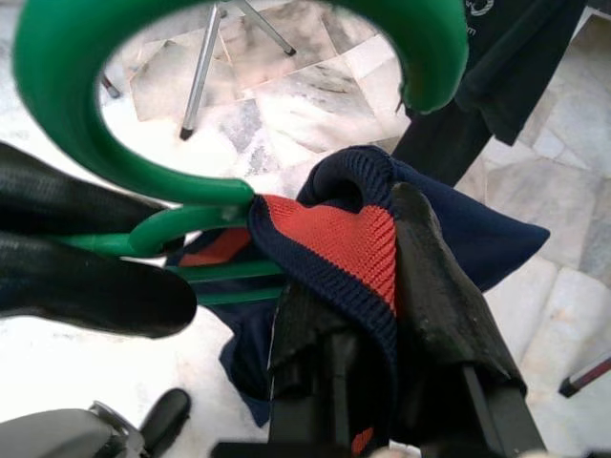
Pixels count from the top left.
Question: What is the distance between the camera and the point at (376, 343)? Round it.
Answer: 2 in

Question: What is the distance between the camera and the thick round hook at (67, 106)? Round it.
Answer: 3 in

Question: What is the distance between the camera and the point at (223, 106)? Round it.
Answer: 41 in

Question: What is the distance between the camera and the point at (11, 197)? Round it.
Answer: 4 in

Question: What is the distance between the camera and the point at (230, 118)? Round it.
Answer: 40 in

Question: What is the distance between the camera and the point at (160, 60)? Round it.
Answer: 43 in

